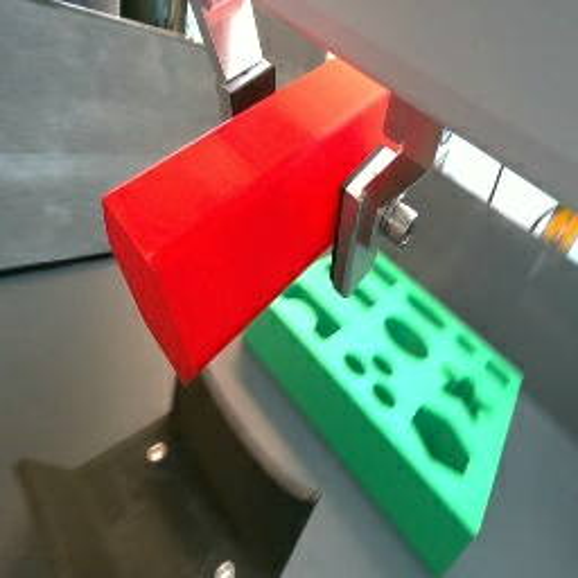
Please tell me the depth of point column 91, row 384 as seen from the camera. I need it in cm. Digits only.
27.0
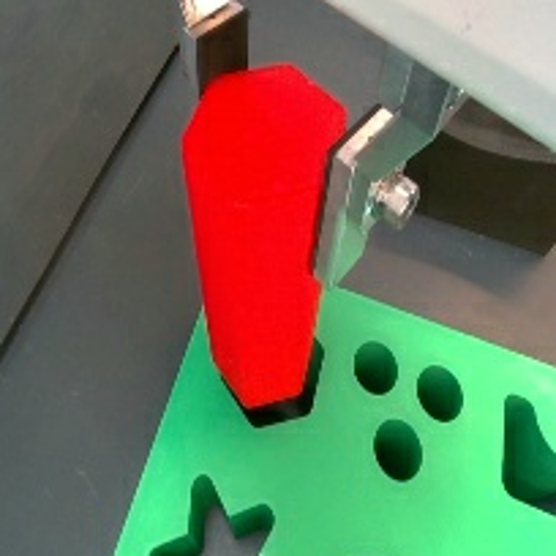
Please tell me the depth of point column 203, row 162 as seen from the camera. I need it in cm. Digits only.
12.0
